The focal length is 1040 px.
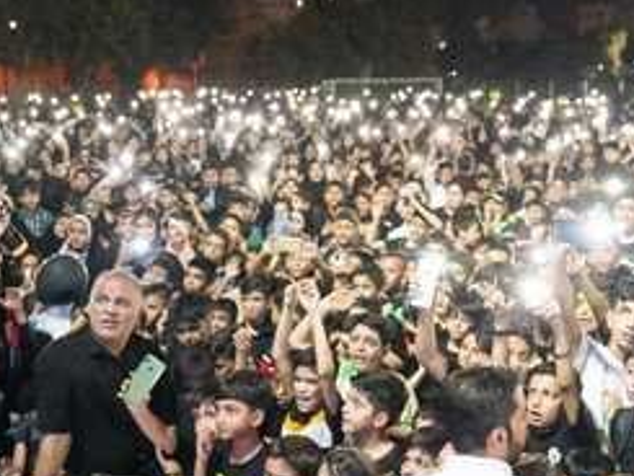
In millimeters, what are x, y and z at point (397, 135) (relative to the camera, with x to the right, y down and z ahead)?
(1553, -2010, 20628)

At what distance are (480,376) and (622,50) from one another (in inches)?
2732

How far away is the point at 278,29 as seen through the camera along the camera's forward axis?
215 feet

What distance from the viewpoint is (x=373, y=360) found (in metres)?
5.57

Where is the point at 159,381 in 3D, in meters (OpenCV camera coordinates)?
(-0.87, 0.78, 5.60)

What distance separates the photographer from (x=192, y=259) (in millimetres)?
8768

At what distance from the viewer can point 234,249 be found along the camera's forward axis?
9.29 metres

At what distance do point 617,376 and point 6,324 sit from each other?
3.94 meters

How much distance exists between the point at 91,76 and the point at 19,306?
4616 cm

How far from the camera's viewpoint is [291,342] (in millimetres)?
6217

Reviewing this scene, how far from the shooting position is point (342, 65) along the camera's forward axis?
6302 centimetres

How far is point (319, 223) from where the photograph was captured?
11.4 meters

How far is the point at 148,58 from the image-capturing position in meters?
58.9

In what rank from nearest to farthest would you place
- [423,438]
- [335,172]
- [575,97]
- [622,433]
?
[423,438], [622,433], [335,172], [575,97]

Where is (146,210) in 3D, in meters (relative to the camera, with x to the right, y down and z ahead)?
(-1.60, -0.25, 9.61)

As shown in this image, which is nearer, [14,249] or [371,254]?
[14,249]

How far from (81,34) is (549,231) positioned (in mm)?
45343

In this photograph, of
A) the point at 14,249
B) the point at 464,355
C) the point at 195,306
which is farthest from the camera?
the point at 195,306

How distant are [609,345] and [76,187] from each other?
8.71 meters

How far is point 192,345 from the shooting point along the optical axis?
6.60 m

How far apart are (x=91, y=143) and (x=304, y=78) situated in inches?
1648

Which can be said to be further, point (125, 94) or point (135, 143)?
point (125, 94)

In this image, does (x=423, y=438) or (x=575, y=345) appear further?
(x=575, y=345)
